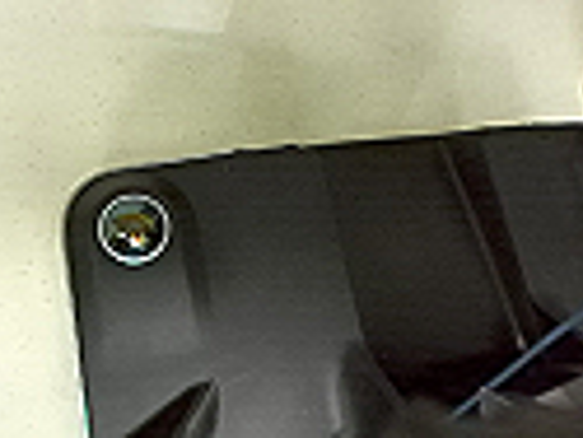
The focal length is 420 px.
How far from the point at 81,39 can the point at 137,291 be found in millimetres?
472

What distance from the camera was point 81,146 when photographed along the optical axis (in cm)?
59.0

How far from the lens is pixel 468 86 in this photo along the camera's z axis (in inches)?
33.05

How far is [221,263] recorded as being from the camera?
343 mm

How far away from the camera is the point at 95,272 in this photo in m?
0.312

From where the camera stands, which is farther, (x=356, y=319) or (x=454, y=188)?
(x=454, y=188)

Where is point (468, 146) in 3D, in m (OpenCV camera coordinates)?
(0.194, -0.079, 0.470)

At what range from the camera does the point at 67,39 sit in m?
0.605

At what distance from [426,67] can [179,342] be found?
27.97 inches

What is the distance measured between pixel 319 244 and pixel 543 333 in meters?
0.248

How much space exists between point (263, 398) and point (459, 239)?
26.7cm

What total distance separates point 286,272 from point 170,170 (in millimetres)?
129

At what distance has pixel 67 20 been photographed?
0.609 m

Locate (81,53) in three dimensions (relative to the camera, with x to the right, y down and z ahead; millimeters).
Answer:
(-307, -242, 609)

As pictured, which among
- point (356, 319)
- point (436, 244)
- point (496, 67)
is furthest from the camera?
point (496, 67)

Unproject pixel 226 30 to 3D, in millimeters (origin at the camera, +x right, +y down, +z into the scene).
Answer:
(-107, -310, 690)

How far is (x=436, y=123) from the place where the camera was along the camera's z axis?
804 millimetres

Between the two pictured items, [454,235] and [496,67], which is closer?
[454,235]

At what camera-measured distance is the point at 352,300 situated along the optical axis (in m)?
0.366

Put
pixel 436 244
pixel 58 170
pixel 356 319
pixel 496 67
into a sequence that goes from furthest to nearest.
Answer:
pixel 496 67, pixel 58 170, pixel 436 244, pixel 356 319

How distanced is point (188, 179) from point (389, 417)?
0.246 metres

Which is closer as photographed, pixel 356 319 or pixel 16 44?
pixel 356 319

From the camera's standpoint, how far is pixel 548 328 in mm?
426
